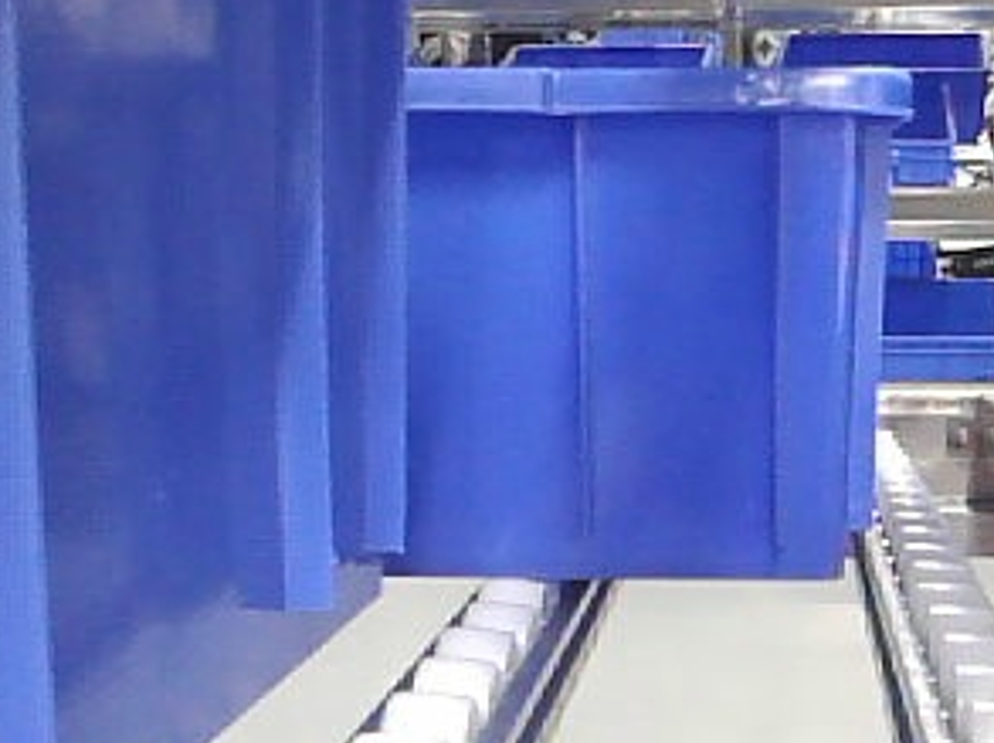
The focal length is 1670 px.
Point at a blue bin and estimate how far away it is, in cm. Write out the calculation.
Pixel: (649, 249)
Edges: (653, 573), (660, 74)
Apparent size = √((660 − 653)² + (573 − 74)²) = 499 px
Real size ≈ 17.0 cm
Depth = focal length × real size / apparent size = 1670 × 17.0 / 499 = 56.9 cm
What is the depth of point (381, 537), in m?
0.496
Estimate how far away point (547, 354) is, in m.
0.573
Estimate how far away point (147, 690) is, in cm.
32.8
